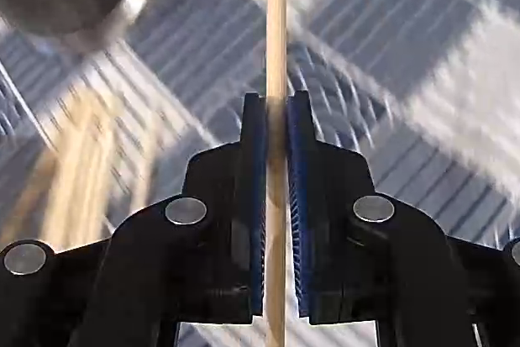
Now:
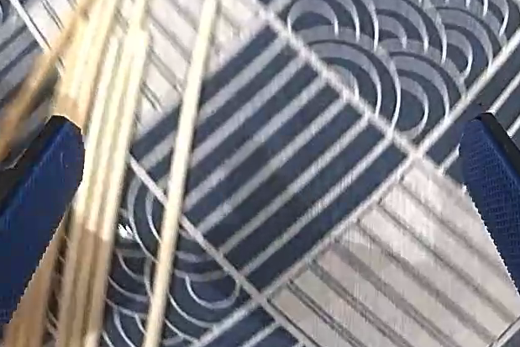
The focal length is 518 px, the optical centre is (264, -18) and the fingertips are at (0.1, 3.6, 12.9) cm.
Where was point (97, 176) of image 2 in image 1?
[86, 235]
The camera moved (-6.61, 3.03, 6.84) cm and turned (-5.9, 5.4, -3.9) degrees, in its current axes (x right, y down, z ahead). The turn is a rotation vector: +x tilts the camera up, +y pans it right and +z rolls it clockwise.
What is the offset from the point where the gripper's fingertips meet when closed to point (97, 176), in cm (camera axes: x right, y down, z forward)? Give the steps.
In image 1: (86, 235)
Lens distortion: too large to triangulate
Depth by eye ≈ 17.6 cm
Right of the camera ≈ -6.2 cm
Down from the camera ≈ 7.2 cm
Offset = (right, down, depth) − fingertips = (-6.2, 7.2, 17.6) − (0.1, 3.6, 12.9) = (-6.3, 3.6, 4.7) cm
If I closed now, would that point be between the fingertips? no
